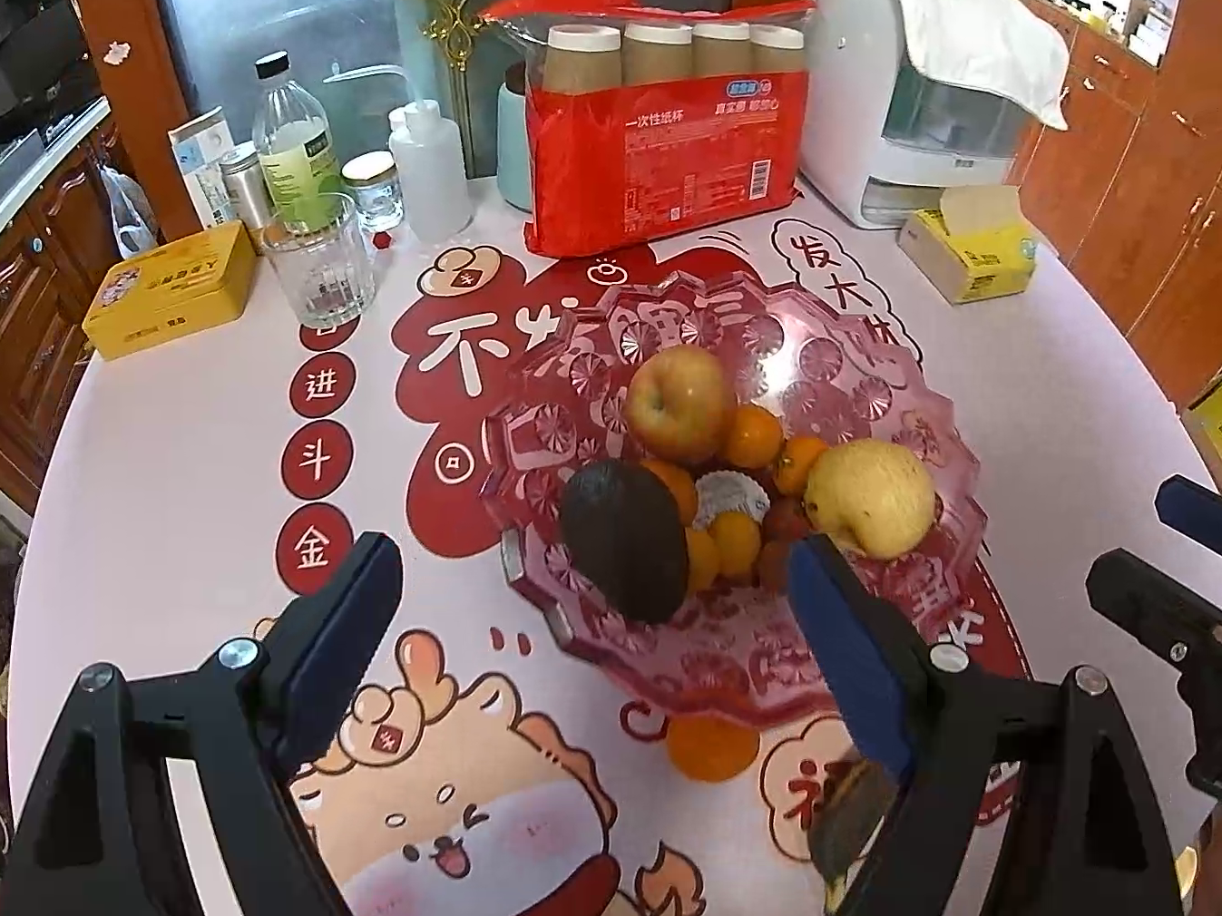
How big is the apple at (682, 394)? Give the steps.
True size ≈ 6.4 cm
Endpoints: (661, 458), (698, 347)
Size in pixels = √((698 − 661)² + (458 − 347)²) = 117 px
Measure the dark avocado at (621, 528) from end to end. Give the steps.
True size ≈ 7.9 cm
Endpoints: (603, 461), (647, 623)
Size in pixels = √((647 − 603)² + (623 − 461)²) = 168 px
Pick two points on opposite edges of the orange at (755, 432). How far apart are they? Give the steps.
True size ≈ 3.9 cm
Endpoints: (744, 468), (764, 408)
Size in pixels = √((764 − 744)² + (468 − 408)²) = 63 px
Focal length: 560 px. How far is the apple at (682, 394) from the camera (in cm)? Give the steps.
Distance from the camera = focal length × true size ÷ size in pixels = 560 × 6.4 ÷ 117 = 30.6 cm
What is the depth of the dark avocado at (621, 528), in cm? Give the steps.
Distance from the camera = focal length × true size ÷ size in pixels = 560 × 7.9 ÷ 168 = 26.3 cm
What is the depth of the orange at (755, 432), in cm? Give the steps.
Distance from the camera = focal length × true size ÷ size in pixels = 560 × 3.9 ÷ 63 = 34.7 cm
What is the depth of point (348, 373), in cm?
39.6
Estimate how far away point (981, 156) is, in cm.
44.5
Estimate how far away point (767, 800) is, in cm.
21.9
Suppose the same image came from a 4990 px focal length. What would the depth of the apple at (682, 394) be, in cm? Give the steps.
Distance from the camera = focal length × true size ÷ size in pixels = 4990 × 6.4 ÷ 117 = 273.0 cm
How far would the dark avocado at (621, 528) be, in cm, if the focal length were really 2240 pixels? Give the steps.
Distance from the camera = focal length × true size ÷ size in pixels = 2240 × 7.9 ÷ 168 = 105.3 cm
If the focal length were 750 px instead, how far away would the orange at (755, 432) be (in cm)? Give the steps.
Distance from the camera = focal length × true size ÷ size in pixels = 750 × 3.9 ÷ 63 = 46.4 cm
